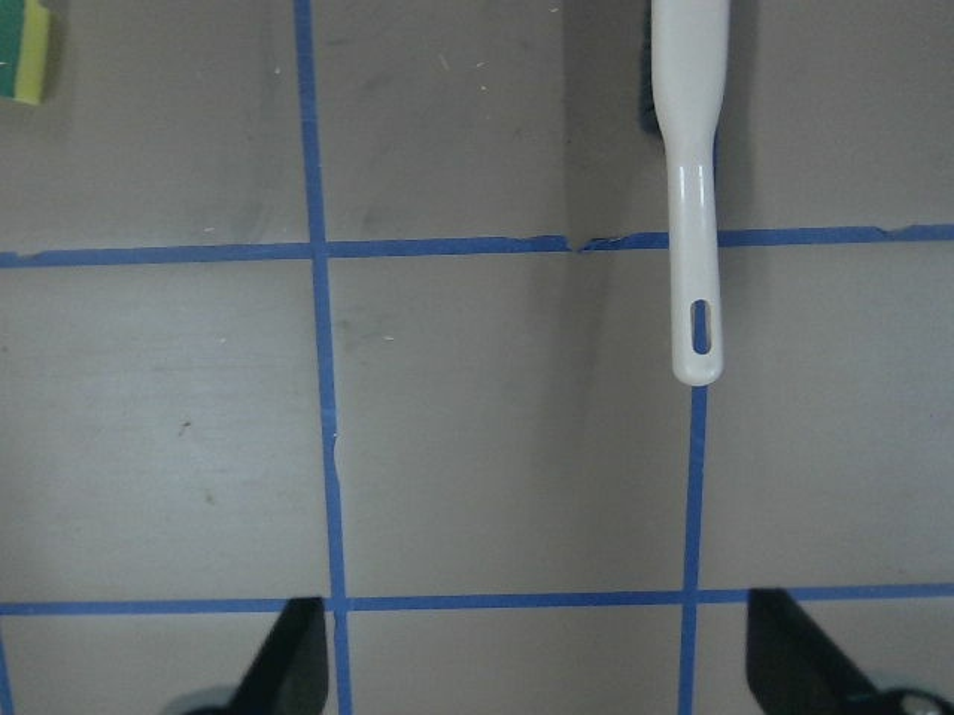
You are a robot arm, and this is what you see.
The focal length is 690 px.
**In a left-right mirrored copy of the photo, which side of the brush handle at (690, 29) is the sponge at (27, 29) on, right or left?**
right

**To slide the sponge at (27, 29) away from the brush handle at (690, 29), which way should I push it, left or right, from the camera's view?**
left

